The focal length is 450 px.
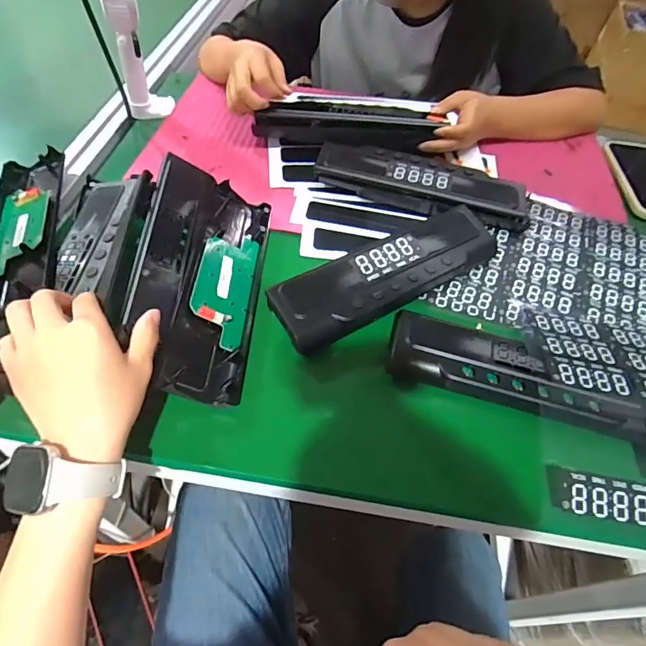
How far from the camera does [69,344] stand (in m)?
0.296

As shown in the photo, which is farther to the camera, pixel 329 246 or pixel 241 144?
pixel 241 144

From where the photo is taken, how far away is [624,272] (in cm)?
51.7

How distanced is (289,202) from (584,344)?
34.8cm

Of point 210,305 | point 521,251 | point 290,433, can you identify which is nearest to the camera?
point 290,433

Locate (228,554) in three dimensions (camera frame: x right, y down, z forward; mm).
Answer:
(-104, 255, 485)

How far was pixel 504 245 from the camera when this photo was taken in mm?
518

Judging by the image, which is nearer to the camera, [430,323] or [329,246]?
[430,323]

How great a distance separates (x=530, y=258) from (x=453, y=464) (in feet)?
0.891

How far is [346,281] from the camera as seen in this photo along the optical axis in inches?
16.61

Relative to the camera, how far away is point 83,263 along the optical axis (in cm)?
41.6

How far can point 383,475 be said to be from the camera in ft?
1.196

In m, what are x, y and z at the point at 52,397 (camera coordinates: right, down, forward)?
(-0.179, 0.050, 0.290)

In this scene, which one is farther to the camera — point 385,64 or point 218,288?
point 385,64

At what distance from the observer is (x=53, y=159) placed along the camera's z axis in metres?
0.524

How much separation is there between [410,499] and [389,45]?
2.152ft

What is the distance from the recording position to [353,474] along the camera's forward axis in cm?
36.3

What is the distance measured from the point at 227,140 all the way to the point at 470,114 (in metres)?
0.316

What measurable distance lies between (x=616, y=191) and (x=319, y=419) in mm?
528

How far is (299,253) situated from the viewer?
1.611ft

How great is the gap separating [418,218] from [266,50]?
28.6 cm

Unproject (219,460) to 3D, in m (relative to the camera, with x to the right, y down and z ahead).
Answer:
(-0.083, 0.109, 0.351)

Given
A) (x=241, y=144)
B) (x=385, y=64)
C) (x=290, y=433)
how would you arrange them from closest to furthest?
1. (x=290, y=433)
2. (x=241, y=144)
3. (x=385, y=64)
